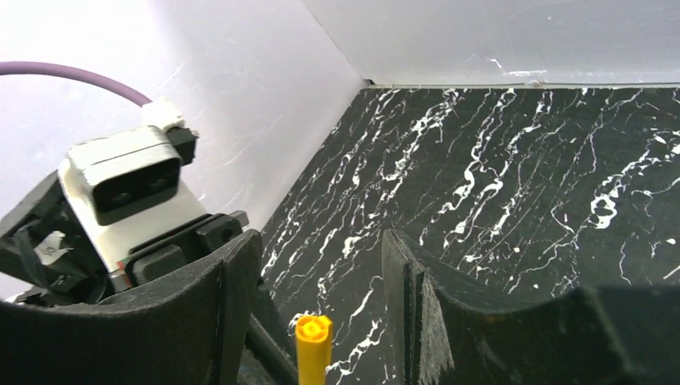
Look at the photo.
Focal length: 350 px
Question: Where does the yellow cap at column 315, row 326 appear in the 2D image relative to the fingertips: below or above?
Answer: below

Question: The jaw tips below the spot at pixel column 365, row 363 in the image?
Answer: no

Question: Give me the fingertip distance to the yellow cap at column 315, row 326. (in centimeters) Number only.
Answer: 3.9

